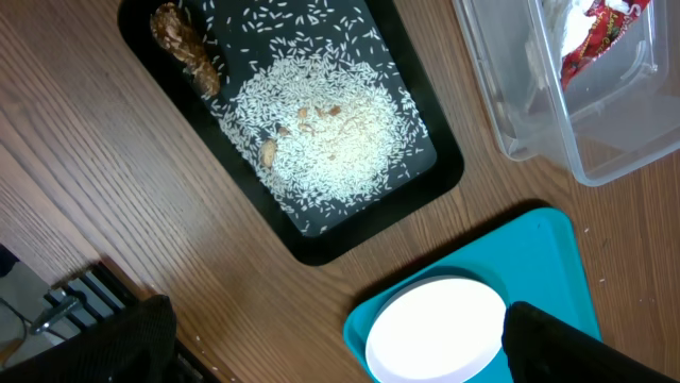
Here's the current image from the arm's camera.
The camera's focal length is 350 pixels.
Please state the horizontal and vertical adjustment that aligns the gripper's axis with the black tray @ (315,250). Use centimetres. left 3; down 14
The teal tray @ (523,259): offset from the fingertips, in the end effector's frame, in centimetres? right 23; down 19; forward 28
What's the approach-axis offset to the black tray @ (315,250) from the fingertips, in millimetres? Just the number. 230
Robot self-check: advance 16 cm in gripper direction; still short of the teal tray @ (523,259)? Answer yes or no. yes
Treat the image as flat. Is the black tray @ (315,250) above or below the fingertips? above
